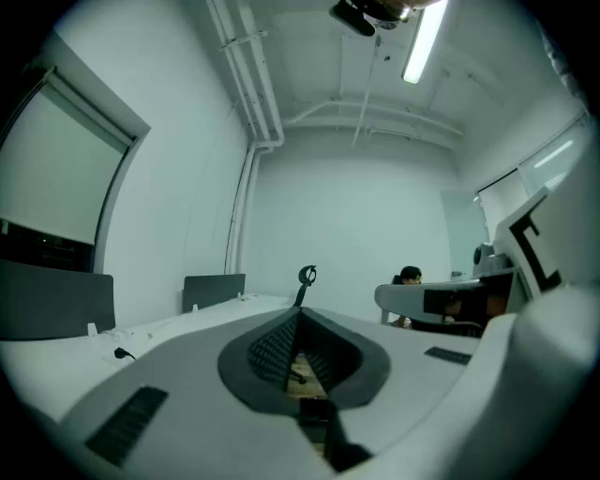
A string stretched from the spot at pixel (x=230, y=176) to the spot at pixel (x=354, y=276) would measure 184 cm.
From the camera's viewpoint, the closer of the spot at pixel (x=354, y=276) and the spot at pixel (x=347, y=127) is the spot at pixel (x=354, y=276).
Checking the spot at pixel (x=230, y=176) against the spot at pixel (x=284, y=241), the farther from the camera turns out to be the spot at pixel (x=284, y=241).
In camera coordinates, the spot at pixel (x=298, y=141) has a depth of 212 cm.
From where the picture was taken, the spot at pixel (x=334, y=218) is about 180 cm away.
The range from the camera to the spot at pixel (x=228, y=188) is 137 cm.
